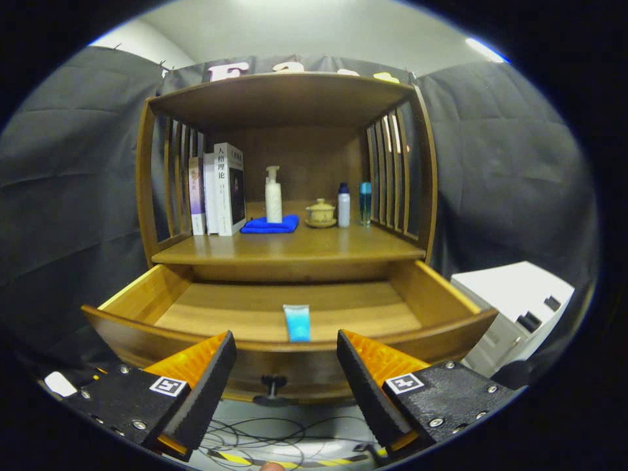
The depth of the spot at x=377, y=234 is 0.504 m.
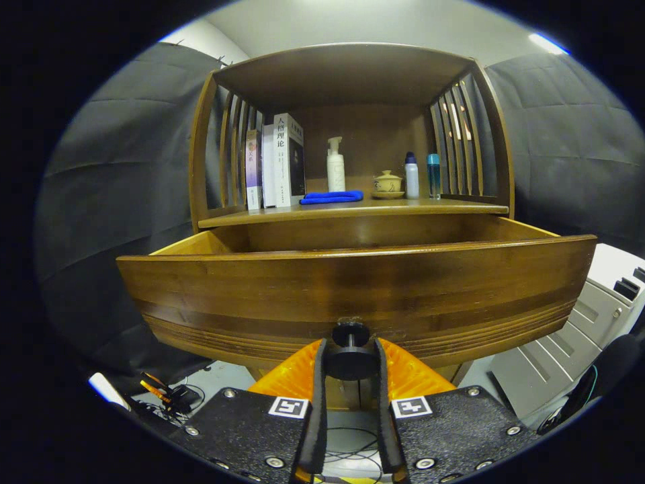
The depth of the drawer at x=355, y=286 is 0.136 m.
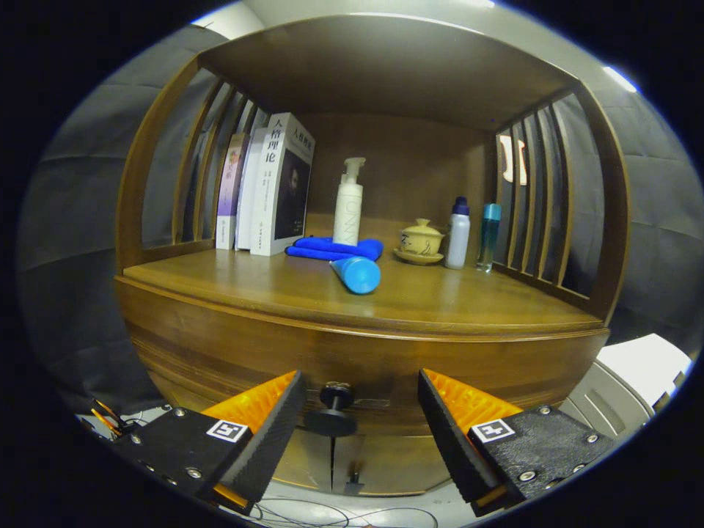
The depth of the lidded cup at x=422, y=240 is 0.366 m.
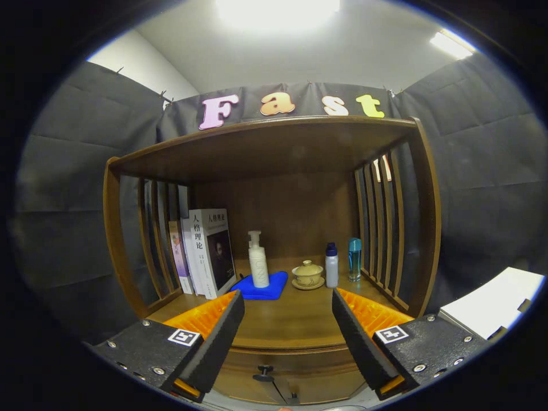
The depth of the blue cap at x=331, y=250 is 0.425 m.
